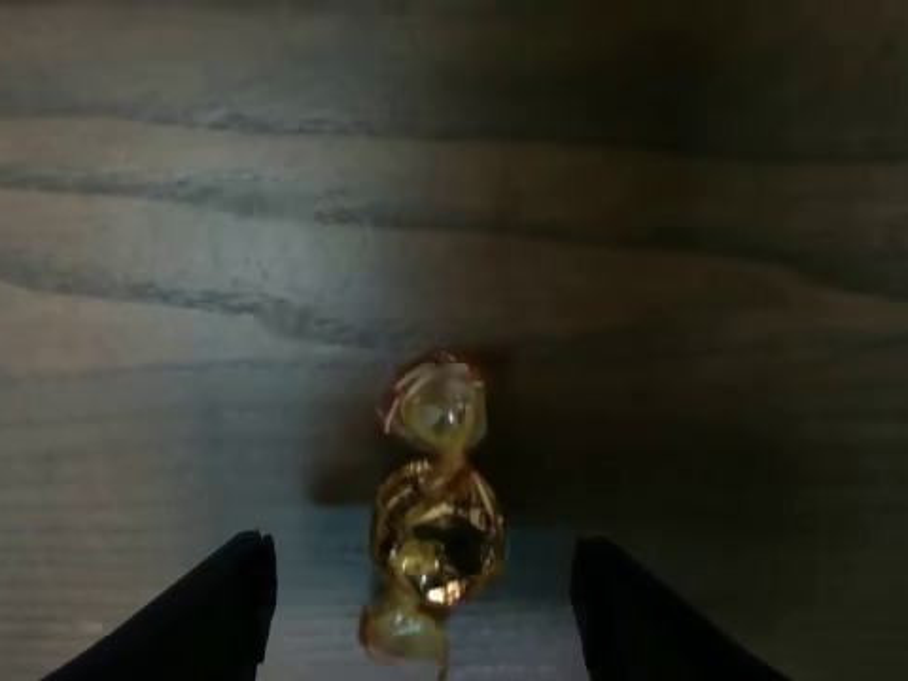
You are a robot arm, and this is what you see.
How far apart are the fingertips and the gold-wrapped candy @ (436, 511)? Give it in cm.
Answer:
0.7 centimeters
